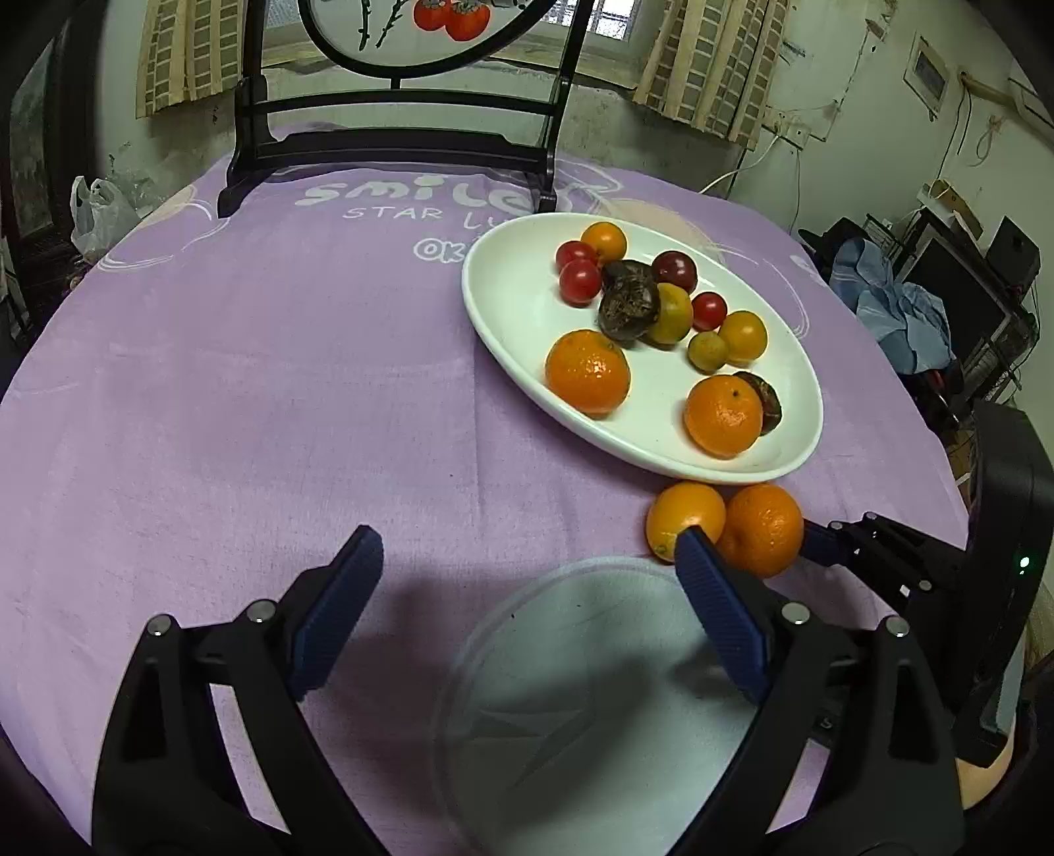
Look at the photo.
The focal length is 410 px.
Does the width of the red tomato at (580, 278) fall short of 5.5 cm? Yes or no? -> yes
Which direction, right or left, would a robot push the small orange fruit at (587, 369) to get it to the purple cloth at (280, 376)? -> left
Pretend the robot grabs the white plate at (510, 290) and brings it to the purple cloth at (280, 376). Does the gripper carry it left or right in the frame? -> left
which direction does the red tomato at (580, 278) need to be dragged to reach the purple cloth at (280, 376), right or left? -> left
